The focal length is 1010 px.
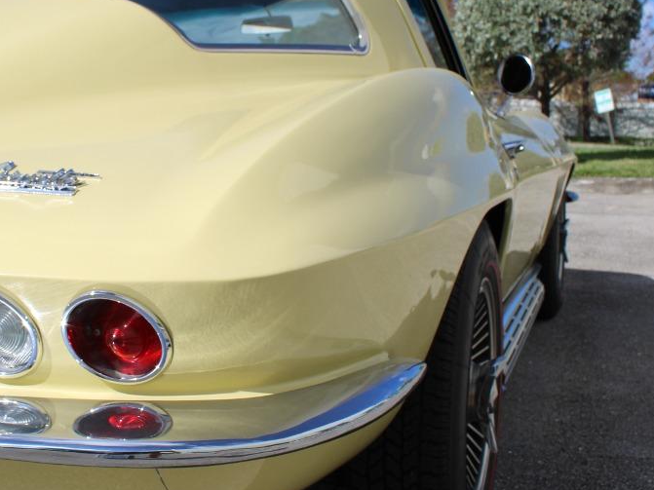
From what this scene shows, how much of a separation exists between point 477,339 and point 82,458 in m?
1.28

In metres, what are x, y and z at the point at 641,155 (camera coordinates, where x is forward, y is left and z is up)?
(19.05, -5.67, 1.64)

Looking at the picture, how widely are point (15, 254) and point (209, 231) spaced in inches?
12.1

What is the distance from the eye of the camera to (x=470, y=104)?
262 cm

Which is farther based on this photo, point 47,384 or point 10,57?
point 10,57

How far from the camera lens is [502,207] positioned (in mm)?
2834

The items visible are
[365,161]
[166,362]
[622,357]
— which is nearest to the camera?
[166,362]

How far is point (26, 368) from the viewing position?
61.8 inches

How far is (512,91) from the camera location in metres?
3.75

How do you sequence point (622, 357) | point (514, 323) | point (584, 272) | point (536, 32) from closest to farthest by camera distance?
point (514, 323)
point (622, 357)
point (584, 272)
point (536, 32)

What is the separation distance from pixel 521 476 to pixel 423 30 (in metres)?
1.42

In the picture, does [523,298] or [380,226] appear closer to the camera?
[380,226]

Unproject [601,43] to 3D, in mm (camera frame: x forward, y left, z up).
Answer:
(18238, -4785, 3544)

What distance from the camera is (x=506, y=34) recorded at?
18240mm

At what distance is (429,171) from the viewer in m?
2.10

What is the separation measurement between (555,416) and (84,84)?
2.14 metres

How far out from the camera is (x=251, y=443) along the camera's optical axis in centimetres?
149

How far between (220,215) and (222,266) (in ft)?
0.35

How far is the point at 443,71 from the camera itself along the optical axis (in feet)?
8.55

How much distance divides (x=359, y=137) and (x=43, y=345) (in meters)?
0.71

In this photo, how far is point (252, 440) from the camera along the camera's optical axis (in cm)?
150

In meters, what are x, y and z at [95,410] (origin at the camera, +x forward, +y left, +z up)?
(1.53, 0.35, -0.25)

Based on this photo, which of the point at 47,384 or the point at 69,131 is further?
the point at 69,131
